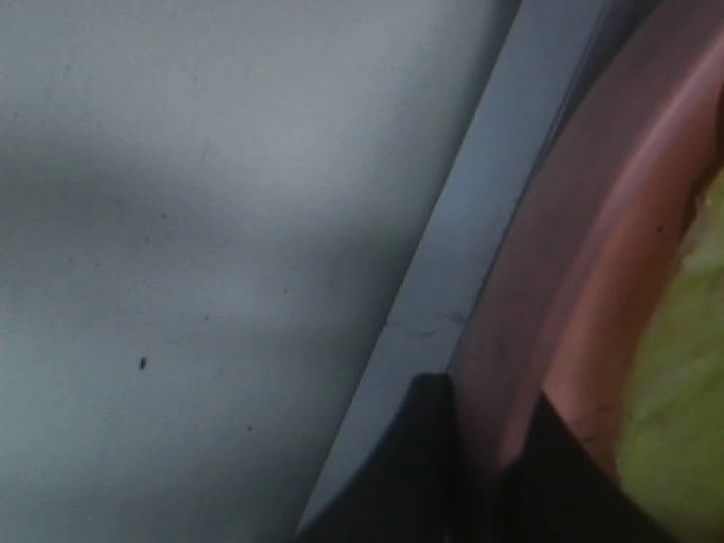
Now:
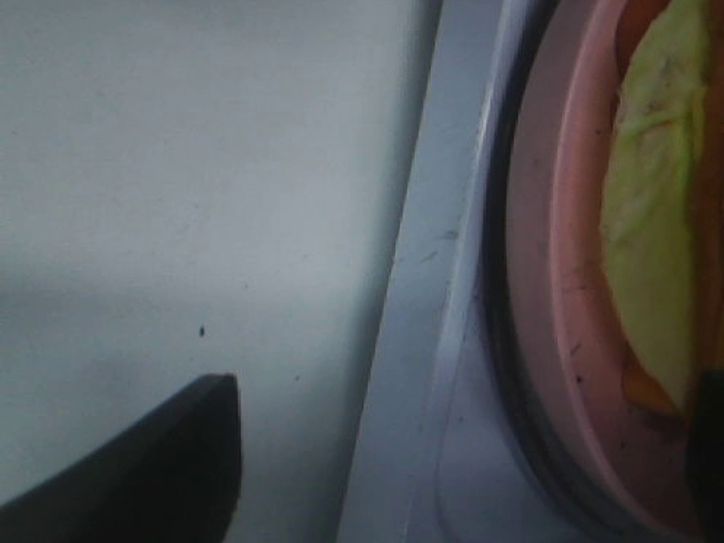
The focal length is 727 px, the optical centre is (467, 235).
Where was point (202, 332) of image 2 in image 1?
[142, 364]
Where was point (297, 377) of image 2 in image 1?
[248, 429]
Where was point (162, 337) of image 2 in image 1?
[92, 364]
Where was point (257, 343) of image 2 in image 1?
[208, 385]
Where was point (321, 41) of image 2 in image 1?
[354, 47]
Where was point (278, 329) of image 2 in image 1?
[236, 371]
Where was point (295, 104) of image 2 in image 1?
[308, 115]
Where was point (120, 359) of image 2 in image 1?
[35, 383]
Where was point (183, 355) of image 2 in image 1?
[114, 388]
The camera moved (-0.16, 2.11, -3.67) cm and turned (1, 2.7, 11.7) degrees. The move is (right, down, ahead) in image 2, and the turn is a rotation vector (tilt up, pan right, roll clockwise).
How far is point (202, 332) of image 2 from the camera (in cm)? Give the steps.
In image 1: (142, 364)
Lens distortion: small
Corrected for the turn = (142, 364) rotated by (-1, -2.7, -11.7) degrees = (134, 449)
Disparity in y = 449 - 332 = 117 px
Pixels from centre = 449 - 235 = 214 px
Depth = (focal length * move down - pixels from centre * move ahead) / disparity = (727 * 2.11 - 214 * (-3.67)) / 117 = (1533.97 - (-785.38)) / 117 = 2319.35 / 117 = 19.8 cm
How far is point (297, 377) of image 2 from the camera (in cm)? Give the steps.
In image 1: (248, 429)
Lens distortion: small
Corrected for the turn = (248, 429) rotated by (-1, -2.7, -11.7) degrees = (255, 490)
Disparity in y = 490 - 377 = 113 px
Pixels from centre = 490 - 235 = 255 px
Depth = (focal length * move down - pixels from centre * move ahead) / disparity = (727 * 2.11 - 255 * (-3.67)) / 113 = (1533.97 - (-935.85)) / 113 = 2469.82 / 113 = 21.9 cm
